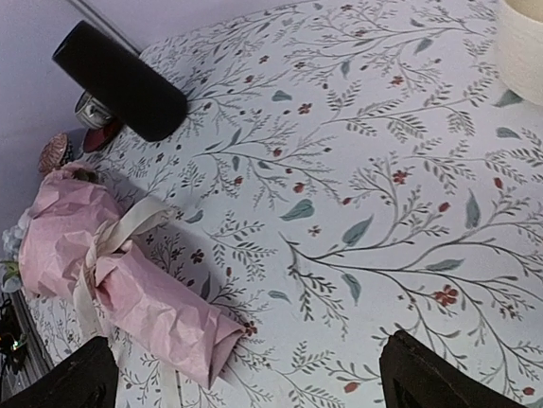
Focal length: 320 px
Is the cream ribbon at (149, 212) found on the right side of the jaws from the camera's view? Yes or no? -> No.
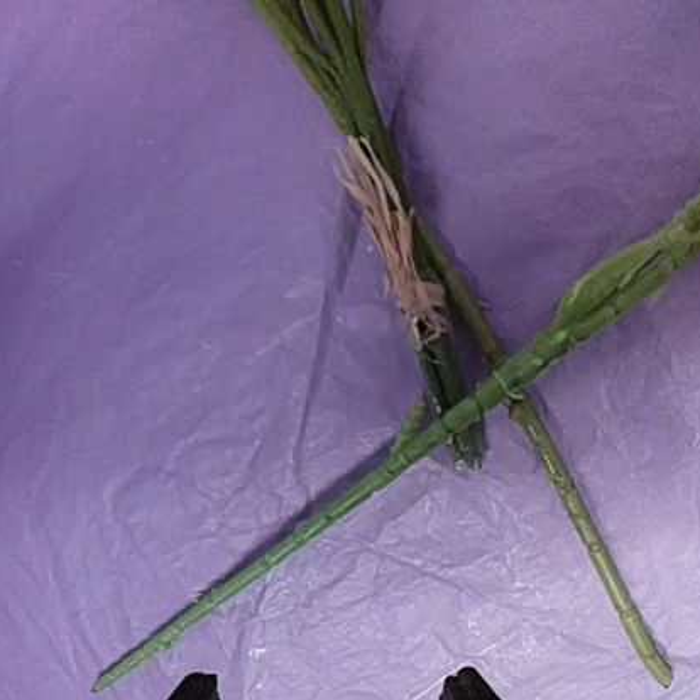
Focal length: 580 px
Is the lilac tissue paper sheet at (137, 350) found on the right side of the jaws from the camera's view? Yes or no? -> No.
